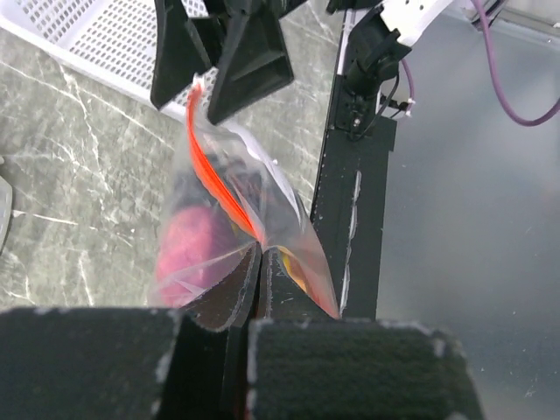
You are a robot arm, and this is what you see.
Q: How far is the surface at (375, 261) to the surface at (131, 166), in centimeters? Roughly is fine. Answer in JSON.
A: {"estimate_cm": 41}
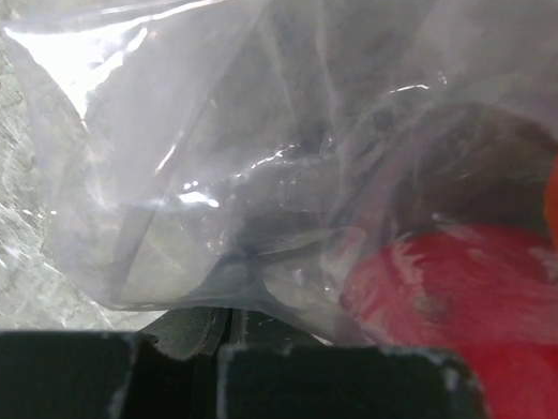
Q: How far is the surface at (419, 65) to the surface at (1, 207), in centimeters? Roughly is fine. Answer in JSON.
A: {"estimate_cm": 14}
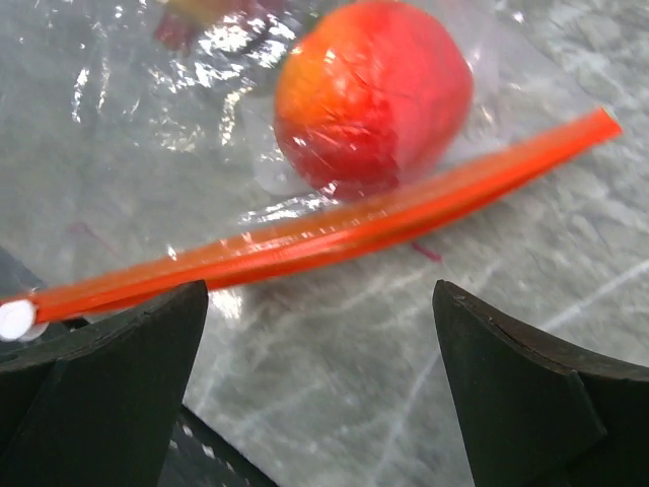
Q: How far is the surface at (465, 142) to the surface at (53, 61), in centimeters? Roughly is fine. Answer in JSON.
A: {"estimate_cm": 21}
